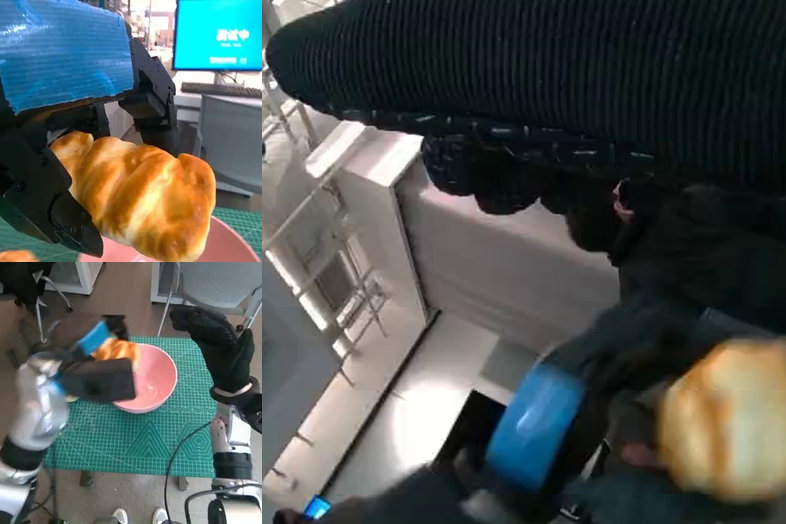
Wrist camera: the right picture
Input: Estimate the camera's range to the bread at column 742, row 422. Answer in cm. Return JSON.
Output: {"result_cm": 19.5}
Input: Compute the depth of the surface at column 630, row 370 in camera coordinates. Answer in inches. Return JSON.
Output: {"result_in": 9.8}
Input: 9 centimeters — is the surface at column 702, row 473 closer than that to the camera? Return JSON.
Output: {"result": false}
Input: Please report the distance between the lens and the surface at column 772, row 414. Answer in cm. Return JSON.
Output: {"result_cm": 19.4}
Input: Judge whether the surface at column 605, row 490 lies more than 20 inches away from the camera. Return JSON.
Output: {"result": false}
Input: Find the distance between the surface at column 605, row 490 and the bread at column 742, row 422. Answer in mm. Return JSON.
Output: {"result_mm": 66}
